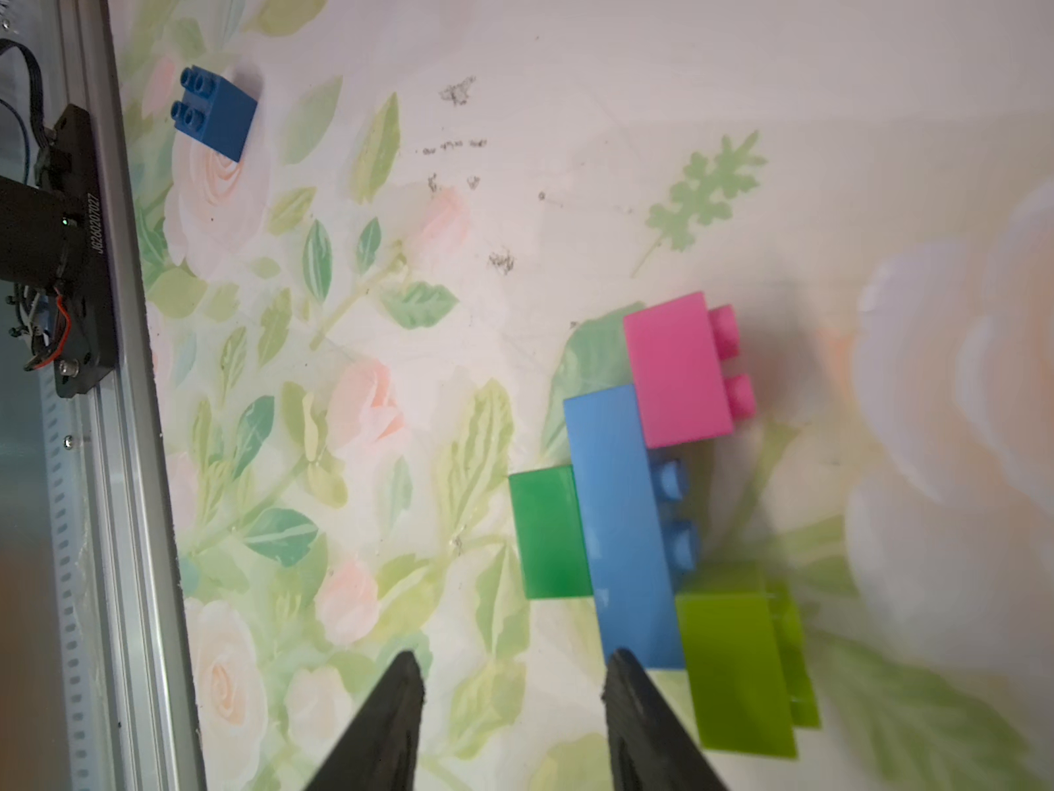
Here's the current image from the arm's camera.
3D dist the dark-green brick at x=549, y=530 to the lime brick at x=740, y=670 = 6 centimeters
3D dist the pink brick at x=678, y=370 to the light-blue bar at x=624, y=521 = 4 centimeters
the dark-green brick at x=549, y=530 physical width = 2 centimeters
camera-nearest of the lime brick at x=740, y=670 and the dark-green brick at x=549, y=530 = The lime brick
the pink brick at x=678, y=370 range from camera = 11 centimeters
